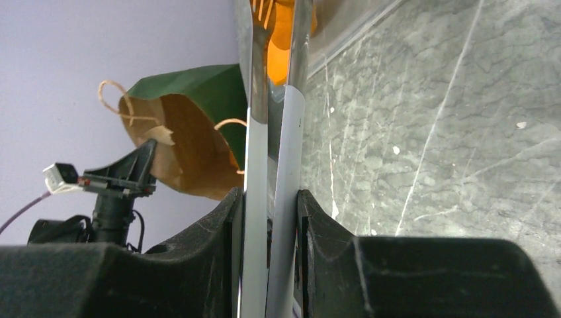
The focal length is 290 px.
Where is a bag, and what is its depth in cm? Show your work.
Location: (174, 106)
Edges: (169, 73), (186, 193)
Apparent size = sqrt((186 - 169)^2 + (193 - 73)^2) = 121 px
Physical size: about 20.7 cm
Distance from the camera = focal length * physical size / apparent size = 290 * 20.7 / 121 = 49.6 cm
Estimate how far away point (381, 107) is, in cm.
24.9
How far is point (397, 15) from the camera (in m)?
0.216
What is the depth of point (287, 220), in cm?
12.9
